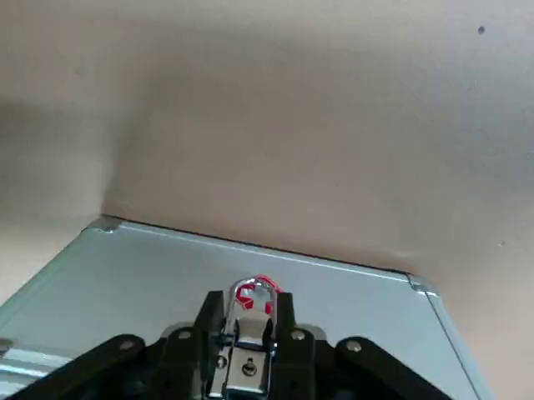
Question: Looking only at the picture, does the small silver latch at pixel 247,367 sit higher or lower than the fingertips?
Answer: The small silver latch at pixel 247,367 is lower in the picture.

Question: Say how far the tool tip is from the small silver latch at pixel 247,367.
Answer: Something like 0.026 m.

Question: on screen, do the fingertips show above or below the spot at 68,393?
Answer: The fingertips appear above the spot at 68,393 in the picture.

